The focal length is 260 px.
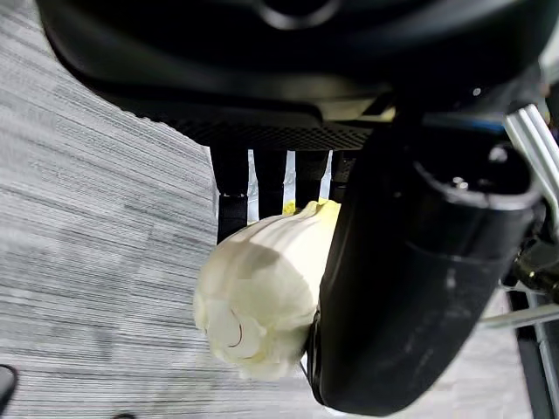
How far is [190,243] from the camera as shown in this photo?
28.66 inches

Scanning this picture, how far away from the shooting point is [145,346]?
0.602 meters

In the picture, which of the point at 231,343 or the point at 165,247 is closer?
the point at 231,343

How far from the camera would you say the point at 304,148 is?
0.281ft

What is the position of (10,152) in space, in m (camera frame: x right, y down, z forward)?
(-0.622, -0.149, 0.575)

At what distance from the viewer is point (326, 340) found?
0.068 m

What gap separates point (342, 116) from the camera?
5.3 centimetres

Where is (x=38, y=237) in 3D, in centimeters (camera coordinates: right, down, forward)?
(-53.6, 3.8, 55.6)

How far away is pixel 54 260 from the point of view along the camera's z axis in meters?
0.559

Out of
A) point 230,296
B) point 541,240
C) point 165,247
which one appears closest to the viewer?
point 230,296

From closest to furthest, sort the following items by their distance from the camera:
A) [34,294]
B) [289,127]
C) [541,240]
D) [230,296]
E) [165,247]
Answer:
[289,127] → [230,296] → [541,240] → [34,294] → [165,247]

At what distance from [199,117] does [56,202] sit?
73.8 centimetres

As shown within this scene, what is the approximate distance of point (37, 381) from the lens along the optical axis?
1.603 ft

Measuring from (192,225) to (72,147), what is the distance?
0.336 metres

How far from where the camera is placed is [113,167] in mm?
681

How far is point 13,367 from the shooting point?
1.559 feet

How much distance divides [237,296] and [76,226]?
0.689 meters

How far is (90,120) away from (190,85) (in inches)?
33.38

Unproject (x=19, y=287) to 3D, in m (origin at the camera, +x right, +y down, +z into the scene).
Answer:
(-0.538, 0.133, 0.515)

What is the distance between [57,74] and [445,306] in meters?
0.972

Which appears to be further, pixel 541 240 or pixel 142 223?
pixel 142 223

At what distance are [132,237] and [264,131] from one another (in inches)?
27.64

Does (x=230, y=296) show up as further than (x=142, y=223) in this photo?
No
